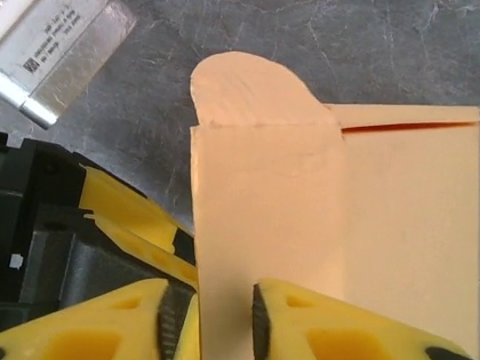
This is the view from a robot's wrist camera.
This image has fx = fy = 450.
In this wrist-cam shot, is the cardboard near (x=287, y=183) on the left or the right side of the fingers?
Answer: Right.
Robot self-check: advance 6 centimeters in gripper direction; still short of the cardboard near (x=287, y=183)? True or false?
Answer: False.
